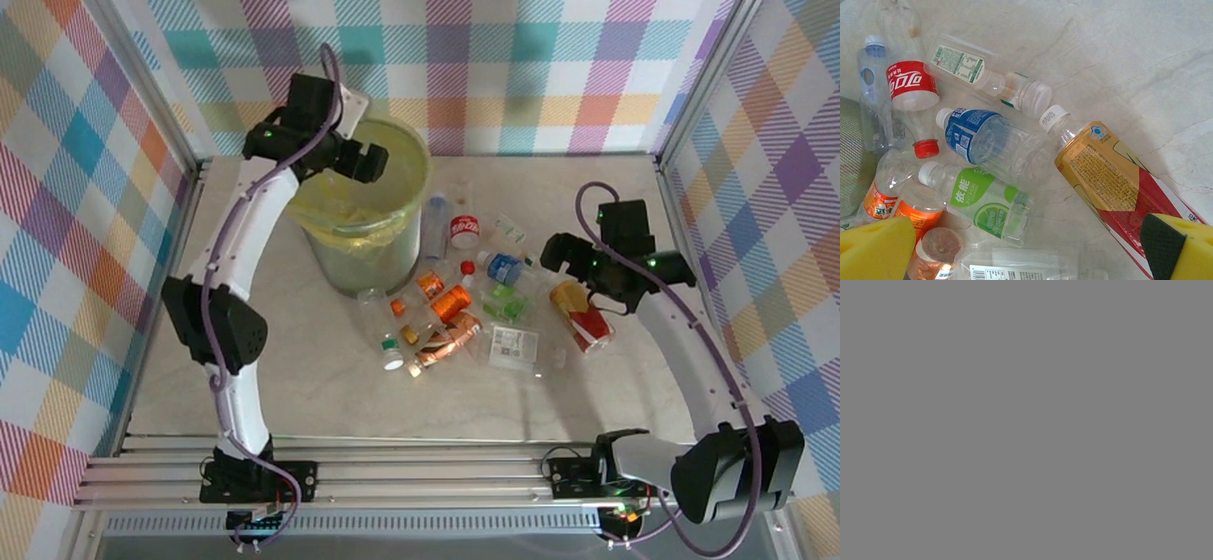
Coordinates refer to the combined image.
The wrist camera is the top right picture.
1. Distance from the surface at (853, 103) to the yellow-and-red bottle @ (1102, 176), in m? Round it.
0.40 m
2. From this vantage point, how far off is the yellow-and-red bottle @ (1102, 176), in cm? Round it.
20 cm
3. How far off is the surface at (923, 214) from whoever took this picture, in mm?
273 mm
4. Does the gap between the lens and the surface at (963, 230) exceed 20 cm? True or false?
true
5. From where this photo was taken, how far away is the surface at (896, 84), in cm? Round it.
30 cm
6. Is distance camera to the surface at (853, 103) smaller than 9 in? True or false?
false
